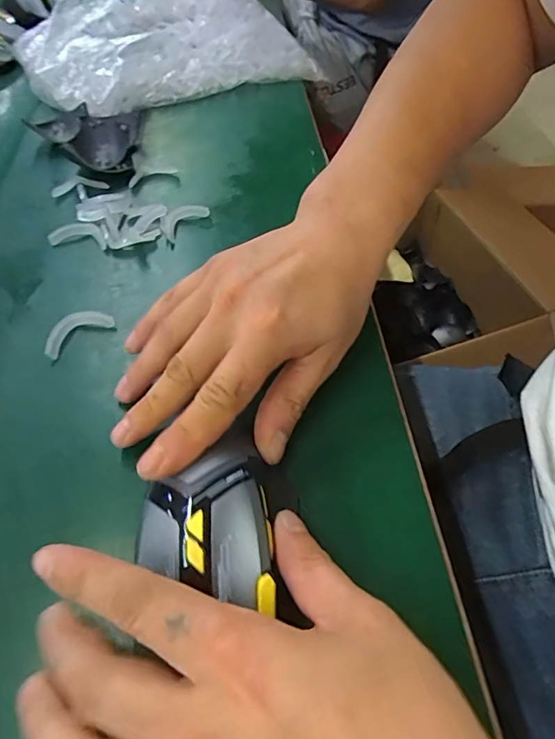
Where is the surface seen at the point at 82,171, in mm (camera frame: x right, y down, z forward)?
(-172, -175, 424)

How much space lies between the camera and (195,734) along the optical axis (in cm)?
16.5

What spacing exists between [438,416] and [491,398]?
1.94 inches

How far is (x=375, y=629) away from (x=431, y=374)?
0.30 metres

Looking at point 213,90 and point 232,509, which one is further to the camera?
point 213,90

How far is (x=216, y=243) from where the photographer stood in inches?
15.52

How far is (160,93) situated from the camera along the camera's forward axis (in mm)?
515

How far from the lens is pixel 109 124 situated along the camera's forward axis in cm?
45.4

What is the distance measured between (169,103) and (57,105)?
11.5 centimetres

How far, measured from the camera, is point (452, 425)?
410mm

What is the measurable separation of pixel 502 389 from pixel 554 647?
20.3cm

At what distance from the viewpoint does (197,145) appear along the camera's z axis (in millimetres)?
482

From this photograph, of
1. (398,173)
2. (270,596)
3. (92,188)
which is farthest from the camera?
(92,188)

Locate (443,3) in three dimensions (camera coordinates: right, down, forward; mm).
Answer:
(117, -257, 327)

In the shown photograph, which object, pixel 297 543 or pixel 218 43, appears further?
pixel 218 43

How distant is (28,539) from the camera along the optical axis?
77.8cm

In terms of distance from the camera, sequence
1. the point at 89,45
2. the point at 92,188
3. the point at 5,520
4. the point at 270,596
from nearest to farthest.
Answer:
the point at 270,596 → the point at 92,188 → the point at 89,45 → the point at 5,520

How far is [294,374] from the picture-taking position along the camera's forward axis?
27.6 centimetres

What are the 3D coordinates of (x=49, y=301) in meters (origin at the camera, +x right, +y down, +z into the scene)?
(-0.162, -0.049, 0.349)

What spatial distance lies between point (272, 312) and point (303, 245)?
0.167 feet

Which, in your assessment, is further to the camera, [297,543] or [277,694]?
[297,543]

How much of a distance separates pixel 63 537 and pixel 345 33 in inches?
38.45

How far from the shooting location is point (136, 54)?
1.677ft
